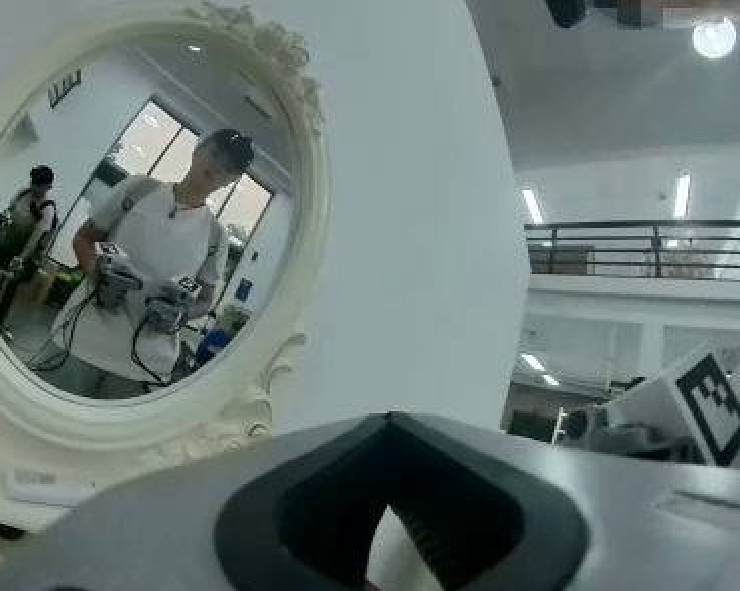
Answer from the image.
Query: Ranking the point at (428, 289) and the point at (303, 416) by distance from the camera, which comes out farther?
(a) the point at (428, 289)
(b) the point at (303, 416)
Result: (a)
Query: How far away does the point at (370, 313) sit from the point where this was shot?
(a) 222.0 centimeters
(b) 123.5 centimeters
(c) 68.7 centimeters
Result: (c)
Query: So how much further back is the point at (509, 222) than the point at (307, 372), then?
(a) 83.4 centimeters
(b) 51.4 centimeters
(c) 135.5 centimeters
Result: (a)
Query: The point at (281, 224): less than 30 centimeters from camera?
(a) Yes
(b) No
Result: (b)
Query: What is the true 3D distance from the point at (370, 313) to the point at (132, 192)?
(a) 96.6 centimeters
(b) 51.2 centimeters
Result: (b)
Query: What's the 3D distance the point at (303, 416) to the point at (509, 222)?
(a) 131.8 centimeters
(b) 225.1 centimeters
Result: (a)
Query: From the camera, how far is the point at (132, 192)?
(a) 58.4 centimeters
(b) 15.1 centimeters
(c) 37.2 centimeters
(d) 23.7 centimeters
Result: (c)
